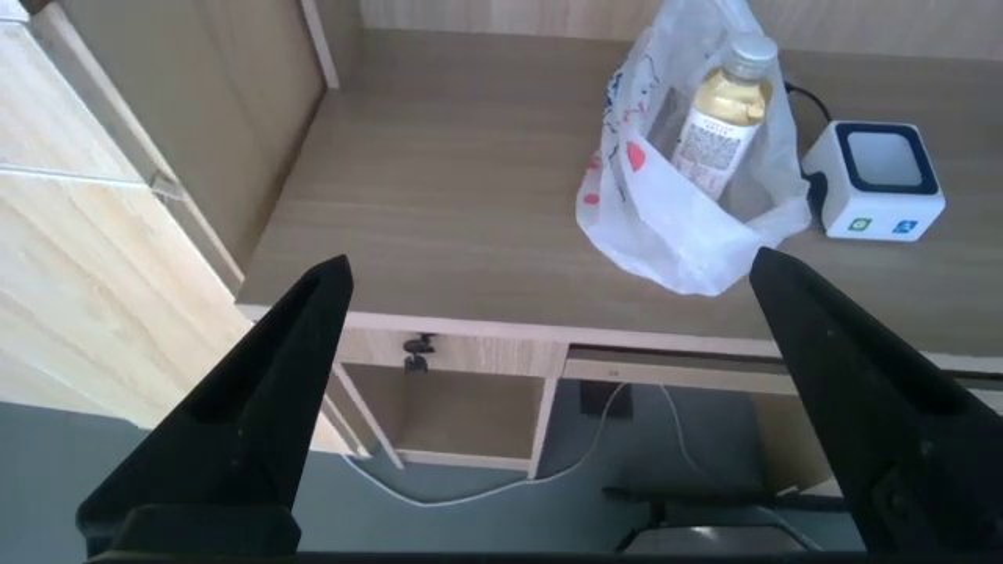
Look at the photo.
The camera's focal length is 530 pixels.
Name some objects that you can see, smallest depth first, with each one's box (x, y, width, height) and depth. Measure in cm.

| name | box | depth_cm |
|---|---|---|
| clear plastic bottle | [671, 33, 106, 168] | 42.4 |
| white plastic bag | [577, 0, 233, 296] | 46.4 |
| white square electronic device | [802, 121, 143, 120] | 48.4 |

